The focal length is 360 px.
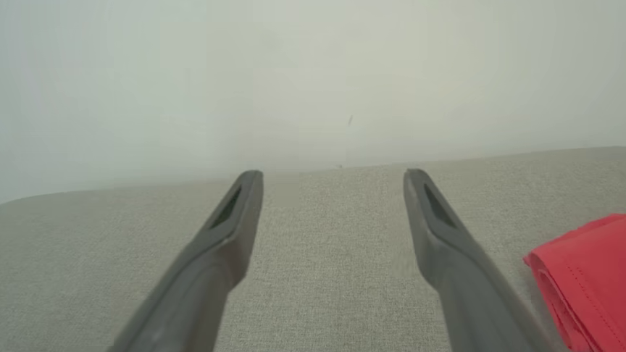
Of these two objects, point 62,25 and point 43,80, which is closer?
point 62,25

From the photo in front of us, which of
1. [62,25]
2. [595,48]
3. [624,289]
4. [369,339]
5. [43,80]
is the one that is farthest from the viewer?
[43,80]

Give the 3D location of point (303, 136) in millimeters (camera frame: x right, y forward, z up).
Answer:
(-16, 630, 70)

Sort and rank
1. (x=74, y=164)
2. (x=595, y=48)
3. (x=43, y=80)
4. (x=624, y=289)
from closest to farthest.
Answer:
(x=624, y=289) → (x=595, y=48) → (x=43, y=80) → (x=74, y=164)

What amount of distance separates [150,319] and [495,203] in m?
0.372

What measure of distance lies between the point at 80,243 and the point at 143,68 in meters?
0.304

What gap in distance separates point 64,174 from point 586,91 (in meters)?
0.979

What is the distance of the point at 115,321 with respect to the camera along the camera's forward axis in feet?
1.106

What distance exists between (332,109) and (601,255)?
43.3 cm

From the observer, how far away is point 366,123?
1.951 ft

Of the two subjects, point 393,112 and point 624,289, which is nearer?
point 624,289

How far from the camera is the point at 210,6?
527 mm

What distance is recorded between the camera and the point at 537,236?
31.7cm

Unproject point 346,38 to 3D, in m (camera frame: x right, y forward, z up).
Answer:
(0.050, 0.518, 0.208)

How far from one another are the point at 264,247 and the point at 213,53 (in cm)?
34.8

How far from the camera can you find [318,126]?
61.4 centimetres

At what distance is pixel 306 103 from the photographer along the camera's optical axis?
59.1 cm

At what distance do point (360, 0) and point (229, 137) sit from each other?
1.085 feet

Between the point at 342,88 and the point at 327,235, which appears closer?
the point at 327,235

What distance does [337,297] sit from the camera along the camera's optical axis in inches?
12.16

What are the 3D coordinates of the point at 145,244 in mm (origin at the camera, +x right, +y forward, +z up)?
(-182, 416, -74)

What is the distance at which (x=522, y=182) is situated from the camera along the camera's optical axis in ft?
1.271

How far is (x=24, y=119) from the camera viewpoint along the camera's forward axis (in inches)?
28.19
